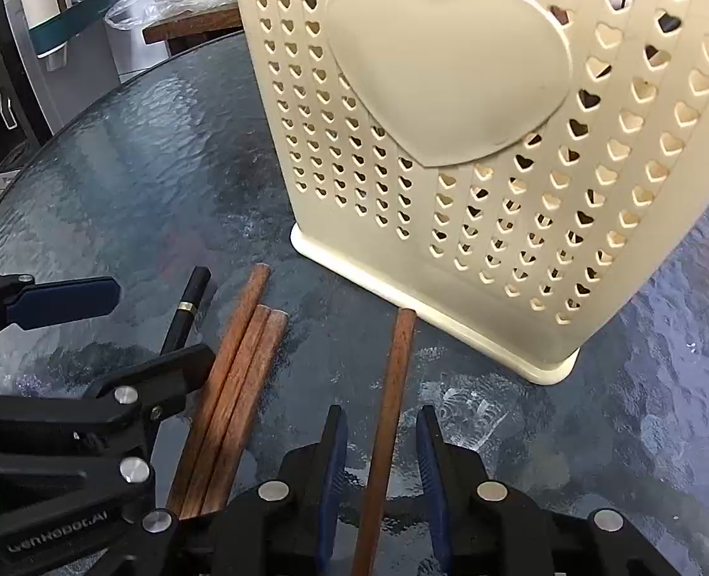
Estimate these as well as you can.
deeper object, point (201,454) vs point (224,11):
point (224,11)
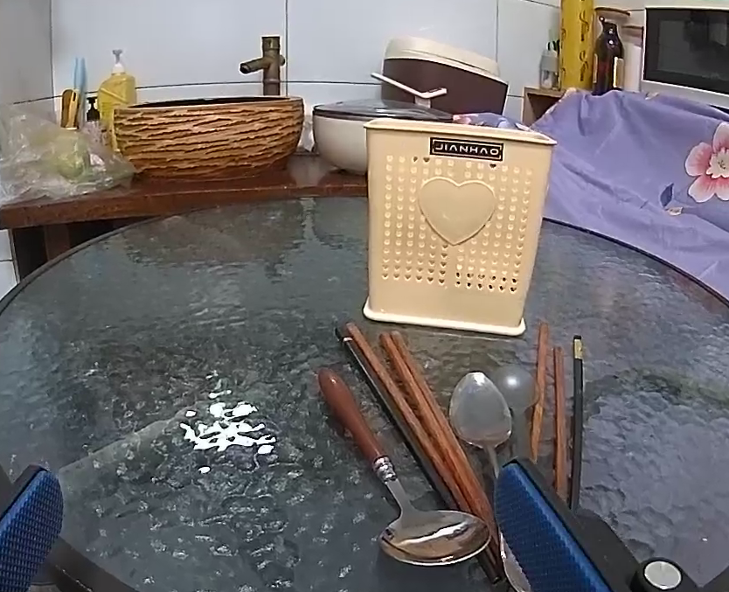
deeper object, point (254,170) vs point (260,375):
point (254,170)
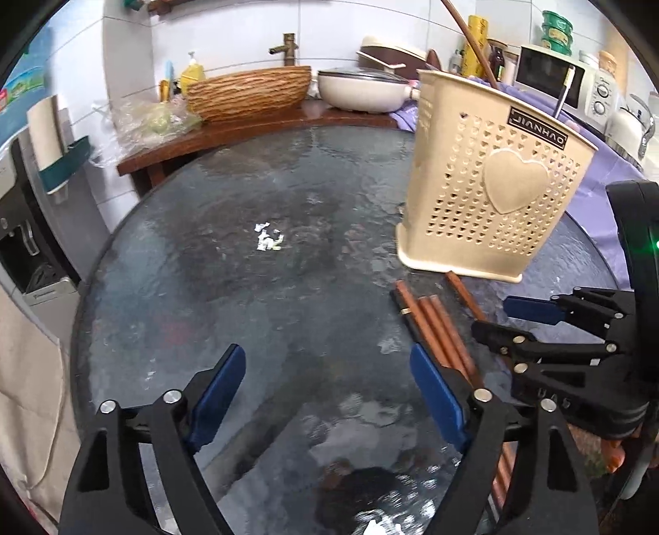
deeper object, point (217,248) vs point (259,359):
point (217,248)
